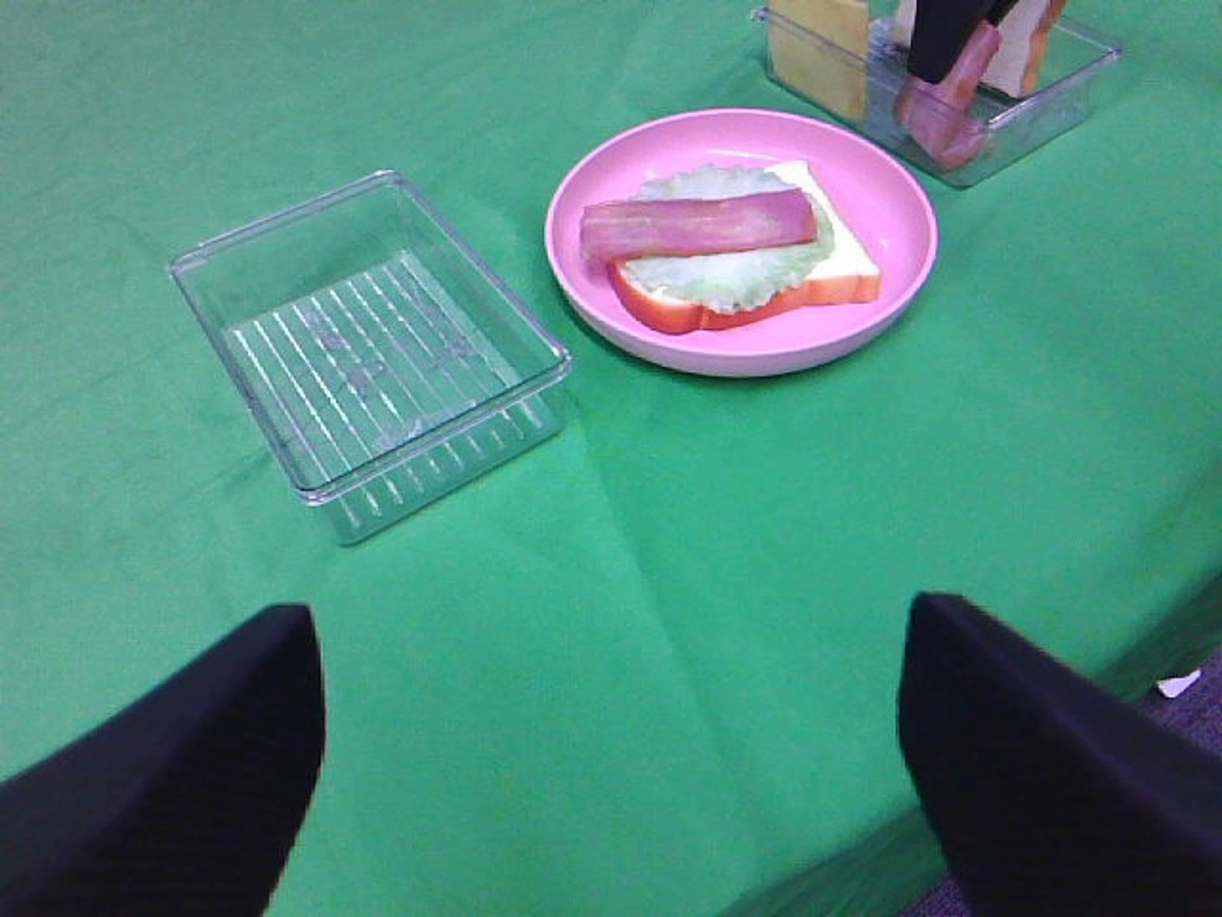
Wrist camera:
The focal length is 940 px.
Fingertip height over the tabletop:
24.6 centimetres
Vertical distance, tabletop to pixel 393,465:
4.2 centimetres
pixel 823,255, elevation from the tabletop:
2.6 centimetres
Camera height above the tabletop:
35.8 centimetres
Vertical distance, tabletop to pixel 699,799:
0.0 centimetres
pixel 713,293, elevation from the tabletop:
2.5 centimetres
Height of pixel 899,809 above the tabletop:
0.0 centimetres
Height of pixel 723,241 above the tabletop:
3.5 centimetres
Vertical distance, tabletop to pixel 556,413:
1.7 centimetres
